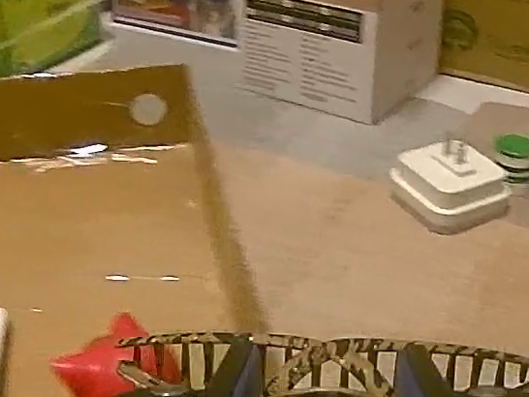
Does the white charger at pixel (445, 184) come after or before the image centre in a right-to-left scan?
Answer: before
If the left and right halves of the photo were swapped, would the white charger end up in the right half?
Answer: no
